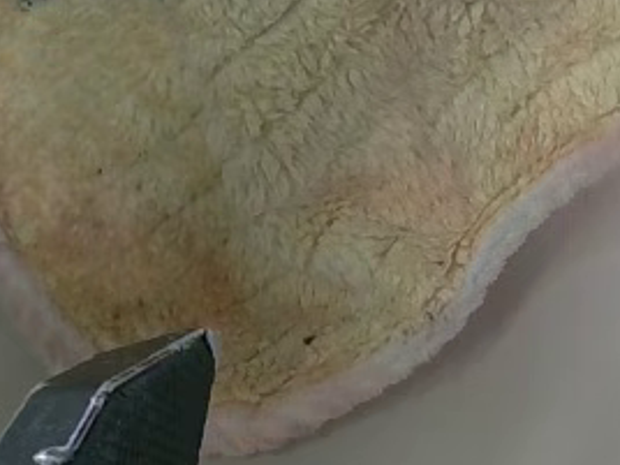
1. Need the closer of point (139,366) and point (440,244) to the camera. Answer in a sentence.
For point (139,366) versus point (440,244), closer to the camera is point (139,366).
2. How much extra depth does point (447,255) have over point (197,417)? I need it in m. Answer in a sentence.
Relative to the camera, point (447,255) is deeper than point (197,417) by 0.049 m.
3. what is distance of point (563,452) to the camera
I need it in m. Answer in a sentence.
As far as I can tell, point (563,452) is 0.164 m from the camera.
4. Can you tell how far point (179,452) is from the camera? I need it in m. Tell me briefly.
The photo places point (179,452) at a depth of 0.092 m.
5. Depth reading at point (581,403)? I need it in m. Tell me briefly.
The depth at point (581,403) is 0.166 m.
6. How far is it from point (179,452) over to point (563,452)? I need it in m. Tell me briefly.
The distance from point (179,452) to point (563,452) is 0.095 m.
